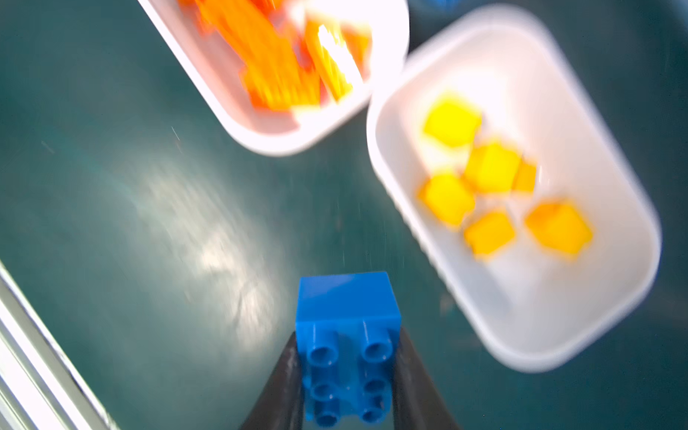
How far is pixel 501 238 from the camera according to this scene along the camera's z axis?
0.24m

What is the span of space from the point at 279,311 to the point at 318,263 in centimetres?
6.0

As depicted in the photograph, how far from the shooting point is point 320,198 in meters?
0.25

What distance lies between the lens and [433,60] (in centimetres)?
18.6

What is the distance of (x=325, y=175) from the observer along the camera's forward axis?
25.2cm

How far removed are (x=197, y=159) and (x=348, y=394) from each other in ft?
0.80

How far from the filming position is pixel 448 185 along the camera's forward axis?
224 millimetres

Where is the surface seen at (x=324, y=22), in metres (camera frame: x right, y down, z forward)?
(-0.018, -0.169, 0.226)

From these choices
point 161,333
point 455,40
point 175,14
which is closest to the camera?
point 455,40

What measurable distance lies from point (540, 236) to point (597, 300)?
61mm

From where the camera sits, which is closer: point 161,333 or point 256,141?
point 256,141

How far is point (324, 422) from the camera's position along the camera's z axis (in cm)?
9.0

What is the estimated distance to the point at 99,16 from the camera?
0.764 ft

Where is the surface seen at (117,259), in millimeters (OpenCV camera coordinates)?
(-223, 40, 245)

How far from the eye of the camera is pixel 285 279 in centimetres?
25.4

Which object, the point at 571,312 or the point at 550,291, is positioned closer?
the point at 571,312

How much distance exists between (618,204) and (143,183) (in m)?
0.43

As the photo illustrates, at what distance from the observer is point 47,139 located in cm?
23.6

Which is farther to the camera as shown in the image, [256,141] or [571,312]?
[571,312]

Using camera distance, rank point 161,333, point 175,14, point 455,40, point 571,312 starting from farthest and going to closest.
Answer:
1. point 161,333
2. point 571,312
3. point 175,14
4. point 455,40

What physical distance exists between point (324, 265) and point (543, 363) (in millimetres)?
194

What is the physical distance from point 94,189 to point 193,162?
3.91 inches

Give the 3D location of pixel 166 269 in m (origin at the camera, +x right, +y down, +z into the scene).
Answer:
(-0.176, 0.049, 0.248)
